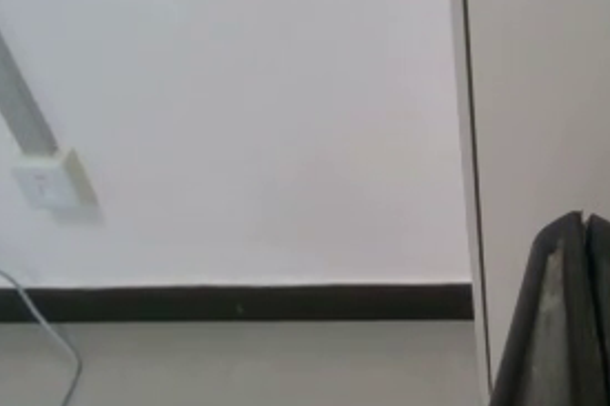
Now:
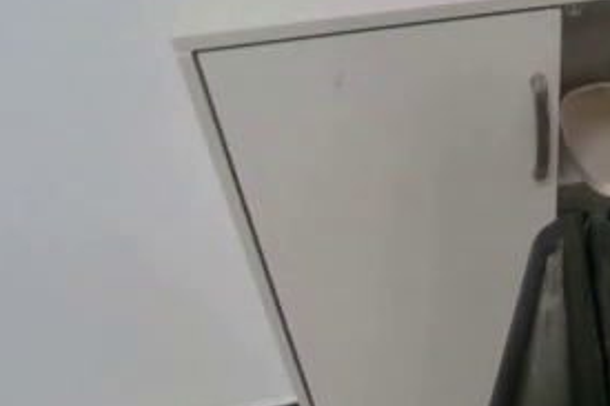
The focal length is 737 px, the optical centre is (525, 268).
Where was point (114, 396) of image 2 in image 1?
[287, 238]
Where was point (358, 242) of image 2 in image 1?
[572, 40]
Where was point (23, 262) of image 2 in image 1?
[235, 78]
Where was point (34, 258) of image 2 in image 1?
[246, 75]
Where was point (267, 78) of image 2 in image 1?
out of view
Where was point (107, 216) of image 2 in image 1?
[317, 42]
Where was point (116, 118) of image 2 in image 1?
out of view
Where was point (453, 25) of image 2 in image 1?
out of view
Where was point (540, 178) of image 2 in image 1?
out of view
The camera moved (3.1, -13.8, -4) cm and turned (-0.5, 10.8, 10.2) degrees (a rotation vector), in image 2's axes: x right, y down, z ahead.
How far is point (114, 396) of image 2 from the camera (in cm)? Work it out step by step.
In image 1: (287, 238)
Lens distortion: small
Without the rotation = (287, 238) rotated by (0.5, -10.8, -10.2) degrees = (120, 288)
Shift in y = 288 - 396 = -108 px
Pixels from centre = 288 - 268 = 20 px
Depth = (focal length · move down - pixels from centre · move ahead) / shift = (737 · (-13.8) - 20 · (-4)) / (-108) = (-10170.6 - (-80)) / (-108) = -10090.6 / (-108) = 93.4 cm
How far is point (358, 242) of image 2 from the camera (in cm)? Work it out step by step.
In image 1: (572, 40)
Lens distortion: small
Without the rotation = (572, 40) rotated by (0.5, -10.8, -10.2) degrees = (391, 38)
Shift in y = 38 - 242 = -204 px
Pixels from centre = 38 - 268 = -230 px
Depth = (focal length · move down - pixels from centre · move ahead) / shift = (737 · (-13.8) - (-230) · (-4)) / (-204) = (-10170.6 - 920) / (-204) = -11090.6 / (-204) = 54.4 cm
